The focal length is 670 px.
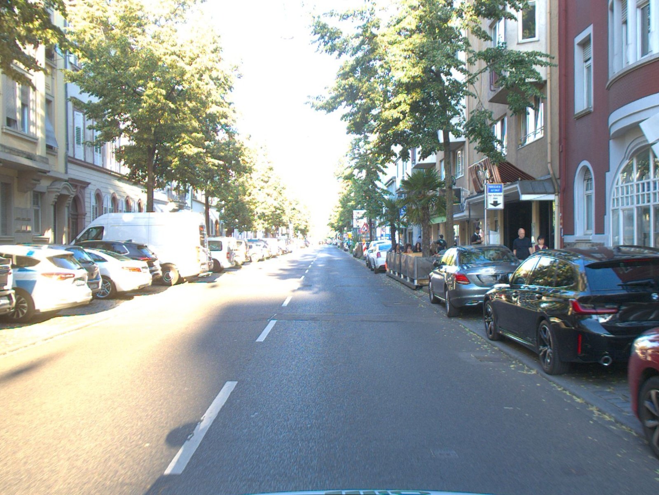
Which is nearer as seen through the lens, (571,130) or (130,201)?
(571,130)

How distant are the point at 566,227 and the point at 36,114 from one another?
20.2 metres

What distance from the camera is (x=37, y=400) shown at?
6889 millimetres

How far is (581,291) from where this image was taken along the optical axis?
7.40 m

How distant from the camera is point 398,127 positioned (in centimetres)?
1839

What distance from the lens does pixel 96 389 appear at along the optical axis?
24.2 ft

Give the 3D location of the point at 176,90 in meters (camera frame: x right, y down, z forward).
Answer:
(-5.89, -5.73, 25.69)

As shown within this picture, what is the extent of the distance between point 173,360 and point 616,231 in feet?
43.2

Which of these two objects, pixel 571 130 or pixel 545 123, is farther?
pixel 545 123

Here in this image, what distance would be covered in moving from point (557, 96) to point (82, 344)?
55.5 feet

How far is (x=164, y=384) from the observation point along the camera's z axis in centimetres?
753

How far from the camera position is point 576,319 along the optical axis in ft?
24.0

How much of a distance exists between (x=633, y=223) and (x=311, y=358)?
11619 millimetres

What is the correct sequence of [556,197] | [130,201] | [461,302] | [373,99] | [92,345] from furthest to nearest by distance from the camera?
[130,201]
[556,197]
[373,99]
[461,302]
[92,345]

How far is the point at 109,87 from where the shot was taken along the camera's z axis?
89.2 feet

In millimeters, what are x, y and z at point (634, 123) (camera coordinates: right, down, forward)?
(7003, -2716, 15147)

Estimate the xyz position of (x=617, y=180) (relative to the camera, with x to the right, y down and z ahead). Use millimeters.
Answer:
(7586, -1690, 17380)

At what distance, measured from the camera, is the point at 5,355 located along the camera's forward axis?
32.9 feet

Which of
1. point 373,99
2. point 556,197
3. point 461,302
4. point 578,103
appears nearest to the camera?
point 461,302

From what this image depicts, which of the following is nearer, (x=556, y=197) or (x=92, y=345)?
(x=92, y=345)

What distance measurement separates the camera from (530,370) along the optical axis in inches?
334

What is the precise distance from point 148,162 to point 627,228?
18672 mm

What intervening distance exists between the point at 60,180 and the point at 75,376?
24.1 meters
